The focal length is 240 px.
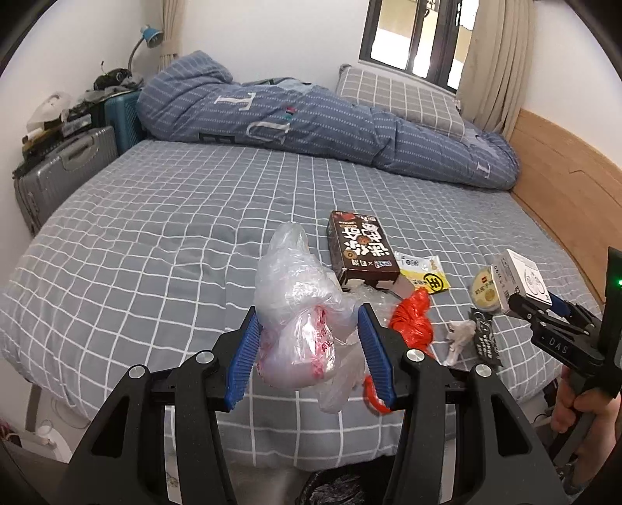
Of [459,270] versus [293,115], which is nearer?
[459,270]

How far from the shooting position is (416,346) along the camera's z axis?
24.3cm

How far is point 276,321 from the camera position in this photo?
0.323 ft

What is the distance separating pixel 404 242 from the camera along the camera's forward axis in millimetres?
484

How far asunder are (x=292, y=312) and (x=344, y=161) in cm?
83.4

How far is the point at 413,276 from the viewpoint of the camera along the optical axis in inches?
15.42

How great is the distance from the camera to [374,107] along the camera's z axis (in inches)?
33.17

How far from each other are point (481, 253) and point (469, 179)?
0.586 m

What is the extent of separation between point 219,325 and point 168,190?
412 millimetres

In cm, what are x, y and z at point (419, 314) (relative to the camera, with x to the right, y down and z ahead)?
(14.4, 7.7, 28.1)

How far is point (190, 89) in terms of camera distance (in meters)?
0.704

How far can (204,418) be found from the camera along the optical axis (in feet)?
0.157

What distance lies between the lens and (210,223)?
16.49 inches

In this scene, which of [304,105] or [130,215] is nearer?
[130,215]

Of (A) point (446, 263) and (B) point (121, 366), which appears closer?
(B) point (121, 366)

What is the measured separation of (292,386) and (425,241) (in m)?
0.499

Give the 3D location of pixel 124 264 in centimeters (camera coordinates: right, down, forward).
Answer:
(-29.8, 1.6, 30.4)
